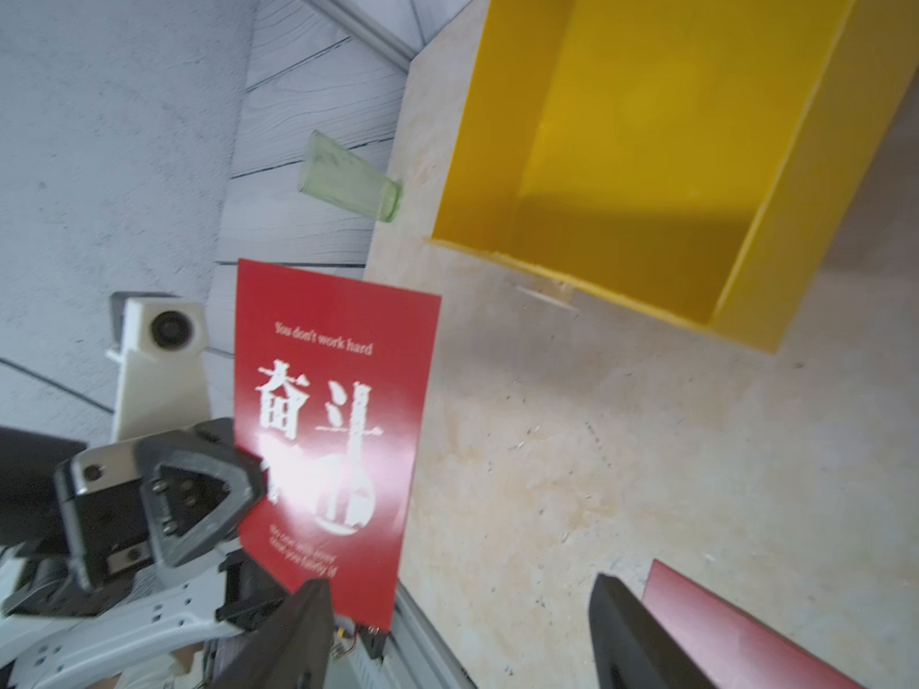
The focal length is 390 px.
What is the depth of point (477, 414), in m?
0.38
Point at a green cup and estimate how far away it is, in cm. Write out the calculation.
Location: (348, 178)
Edge pixels: (338, 207), (361, 158)
Apparent span = sqrt((361 - 338)^2 + (207 - 158)^2) = 54 px
Physical span ≈ 7.6 cm
Depth = focal length * physical span / apparent span = 390 * 7.6 / 54 = 54.9 cm
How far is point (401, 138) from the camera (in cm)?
64.1
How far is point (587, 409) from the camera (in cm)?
28.0
